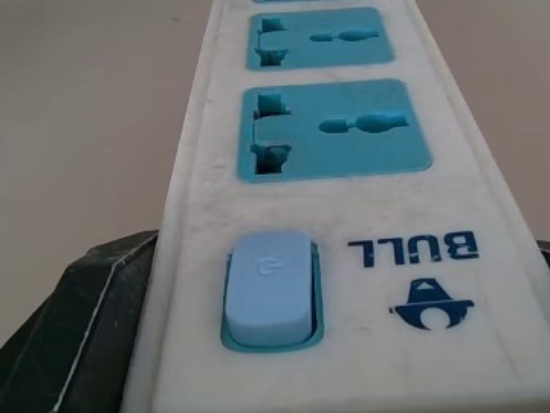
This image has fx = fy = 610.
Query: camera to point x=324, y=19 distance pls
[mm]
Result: Roughly 148 millimetres.
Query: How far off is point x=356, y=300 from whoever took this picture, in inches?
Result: It's roughly 3.0 inches from the lens.
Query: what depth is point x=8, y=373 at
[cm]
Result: 6.2 centimetres from the camera.
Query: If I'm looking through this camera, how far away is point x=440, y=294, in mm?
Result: 76 millimetres.
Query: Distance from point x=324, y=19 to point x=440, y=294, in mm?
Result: Straight line: 93 millimetres.
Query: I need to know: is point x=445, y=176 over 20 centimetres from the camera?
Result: No.
